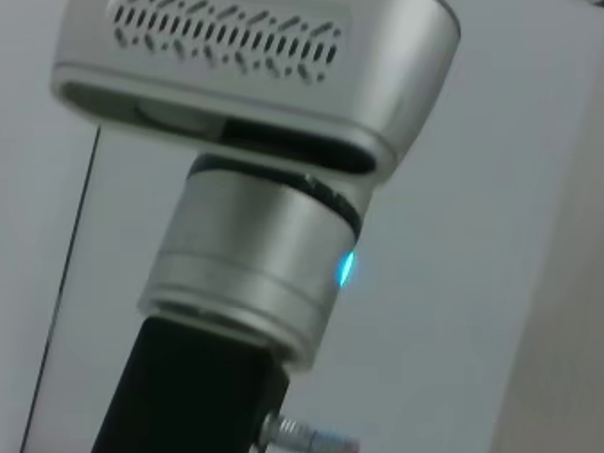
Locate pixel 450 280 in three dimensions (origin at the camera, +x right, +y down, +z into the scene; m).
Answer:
(0.121, 0.044, 0.891)

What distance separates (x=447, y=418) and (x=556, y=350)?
573 mm

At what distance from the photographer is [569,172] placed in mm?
890

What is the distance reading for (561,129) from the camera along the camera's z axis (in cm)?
88.7

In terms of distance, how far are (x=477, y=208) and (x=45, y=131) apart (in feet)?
1.143

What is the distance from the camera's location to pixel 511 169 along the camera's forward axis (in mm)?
889

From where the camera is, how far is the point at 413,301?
0.893 metres

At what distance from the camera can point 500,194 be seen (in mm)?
889

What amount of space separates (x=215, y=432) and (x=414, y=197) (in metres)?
0.623

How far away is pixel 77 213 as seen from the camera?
930 millimetres

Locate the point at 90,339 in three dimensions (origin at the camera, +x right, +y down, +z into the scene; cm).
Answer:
(-18.1, 9.7, 92.6)

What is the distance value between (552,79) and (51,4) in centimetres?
39.4

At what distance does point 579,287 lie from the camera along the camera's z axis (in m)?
1.452

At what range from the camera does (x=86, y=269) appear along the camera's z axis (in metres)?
0.928

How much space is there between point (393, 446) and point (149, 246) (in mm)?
264

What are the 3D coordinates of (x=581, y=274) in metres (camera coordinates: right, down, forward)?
(0.367, 0.065, 1.458)

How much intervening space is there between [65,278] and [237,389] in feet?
2.199

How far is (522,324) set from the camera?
891 mm
